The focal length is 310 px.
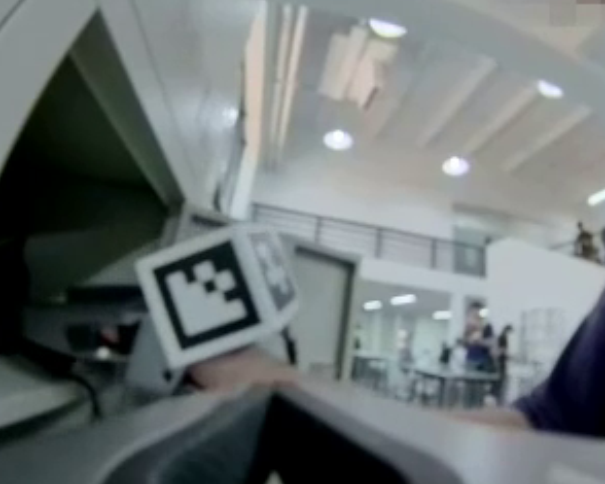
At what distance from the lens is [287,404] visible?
9.4cm

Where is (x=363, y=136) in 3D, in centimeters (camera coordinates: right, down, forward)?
(112.8, -190.3, 546.9)

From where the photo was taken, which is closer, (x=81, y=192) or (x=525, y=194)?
(x=81, y=192)

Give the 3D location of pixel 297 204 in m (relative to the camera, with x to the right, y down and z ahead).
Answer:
(-0.087, -0.674, 5.605)

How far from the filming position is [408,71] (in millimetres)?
3852

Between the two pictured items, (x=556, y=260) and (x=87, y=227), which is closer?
(x=87, y=227)

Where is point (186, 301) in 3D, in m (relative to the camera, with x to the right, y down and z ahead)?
(-0.064, 0.034, 0.163)

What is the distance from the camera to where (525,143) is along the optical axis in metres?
4.432

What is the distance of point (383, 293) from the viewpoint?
5541 millimetres

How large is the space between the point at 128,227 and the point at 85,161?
0.099 meters

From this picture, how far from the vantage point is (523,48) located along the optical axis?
1.290 metres

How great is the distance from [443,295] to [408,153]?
8.845ft

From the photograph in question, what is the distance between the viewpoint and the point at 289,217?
558.0 cm

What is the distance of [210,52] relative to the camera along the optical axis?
297 millimetres

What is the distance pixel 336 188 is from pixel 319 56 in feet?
7.830

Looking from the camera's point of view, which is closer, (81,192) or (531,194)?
(81,192)

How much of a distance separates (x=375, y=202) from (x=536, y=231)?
3336mm

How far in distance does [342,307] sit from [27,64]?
1.393 ft

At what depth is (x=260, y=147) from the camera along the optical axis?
18.104ft

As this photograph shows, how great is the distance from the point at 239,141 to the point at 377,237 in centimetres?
301.9

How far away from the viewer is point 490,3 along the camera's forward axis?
1.205 metres

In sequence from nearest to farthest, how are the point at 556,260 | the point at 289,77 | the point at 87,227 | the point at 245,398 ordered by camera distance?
the point at 245,398 < the point at 87,227 < the point at 289,77 < the point at 556,260

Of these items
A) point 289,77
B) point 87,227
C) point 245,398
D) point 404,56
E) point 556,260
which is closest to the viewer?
point 245,398
